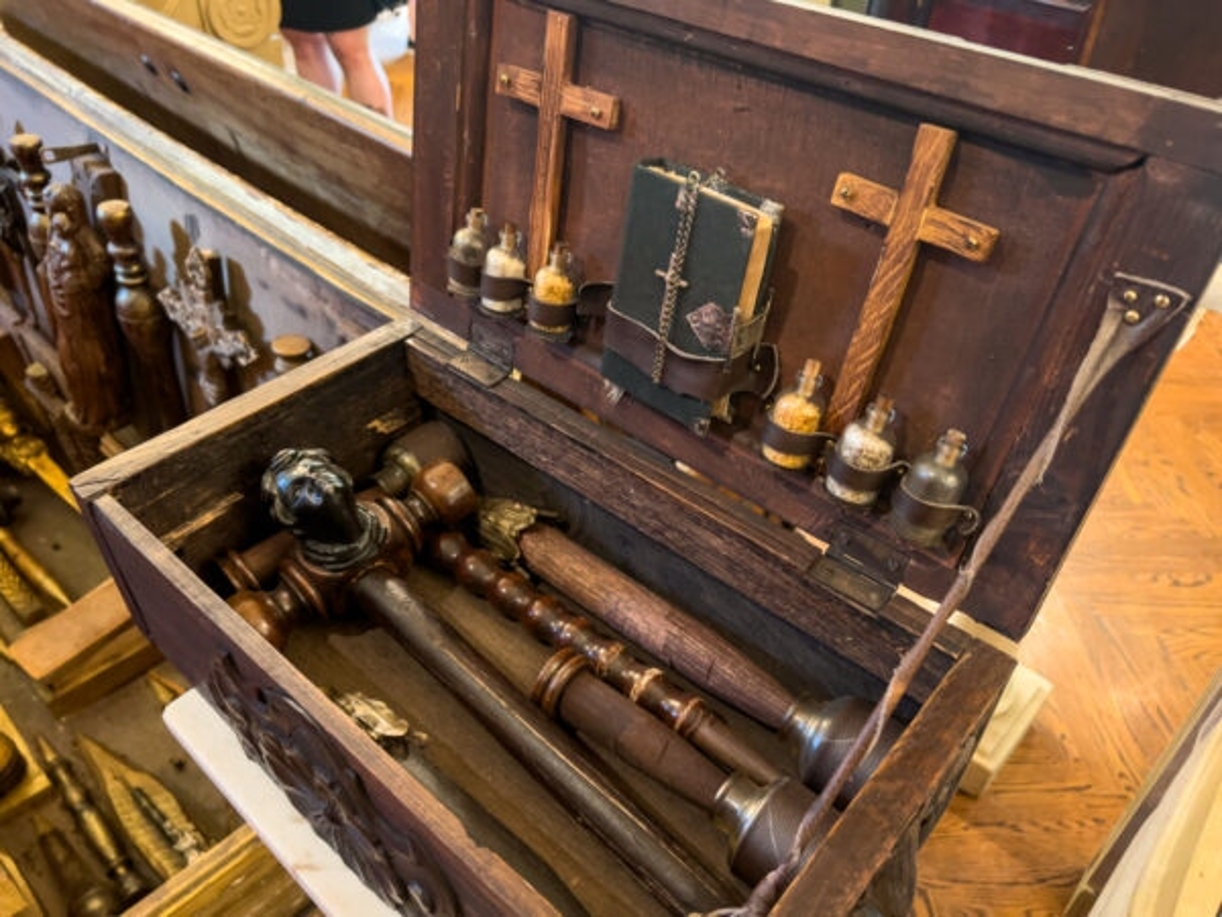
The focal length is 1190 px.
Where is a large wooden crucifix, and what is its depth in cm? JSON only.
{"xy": [897, 255], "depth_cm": 63.5}
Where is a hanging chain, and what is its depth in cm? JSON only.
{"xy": [675, 270], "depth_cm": 69.6}
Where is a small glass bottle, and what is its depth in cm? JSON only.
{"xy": [931, 492], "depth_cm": 65.5}
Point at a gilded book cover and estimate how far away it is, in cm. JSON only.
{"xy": [689, 292], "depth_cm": 69.9}
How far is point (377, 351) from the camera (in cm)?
88.0
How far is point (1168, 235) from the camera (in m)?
0.56
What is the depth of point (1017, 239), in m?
0.61
